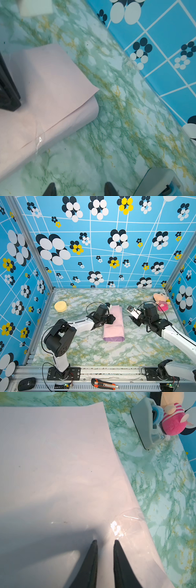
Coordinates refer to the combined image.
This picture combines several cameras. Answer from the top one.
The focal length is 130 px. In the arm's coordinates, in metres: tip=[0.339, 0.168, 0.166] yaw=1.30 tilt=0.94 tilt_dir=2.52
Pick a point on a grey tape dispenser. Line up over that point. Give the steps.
Grey tape dispenser: pixel (158, 193)
Going straight down, the gripper lands at: (40, 179)
Offset right in the picture ~ 0.223 m
Offset up in the picture ~ -0.028 m
Picture right, in the arm's axes = (cos(yaw), sin(yaw)) = (cos(1.30), sin(1.30)) = (0.267, 0.964)
Picture up, in the arm's axes = (-sin(yaw), cos(yaw)) = (-0.964, 0.267)
Move = offset right * picture right + offset up * picture up = 0.223 * (0.267, 0.964) + (-0.028) * (-0.964, 0.267) = (0.087, 0.207) m
Target = tip + move = (0.339, 0.168) + (0.087, 0.207) = (0.426, 0.375) m
Length of the move = sqrt(0.087**2 + 0.207**2) = 0.225 m
Lined up already (within 0.02 m)? 0.225 >= 0.02, so no
